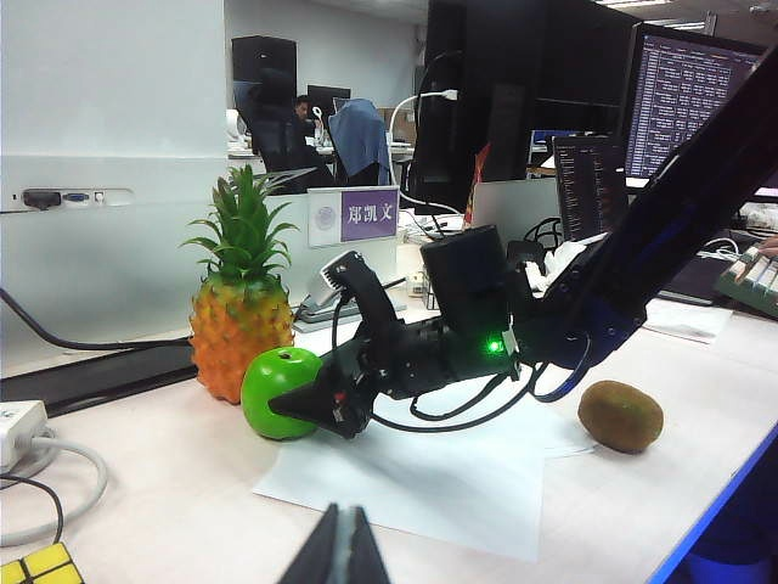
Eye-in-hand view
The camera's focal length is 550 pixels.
How far off is the power strip at column 22, row 419 from the hand's fingertips, in centimeters?
Answer: 43
How far off is the pineapple at column 241, row 319 from the hand's fingertips, in centimeters?
Answer: 43
How far off is the green apple at column 280, row 370 from the hand's fingertips, in centimeters?
Answer: 39
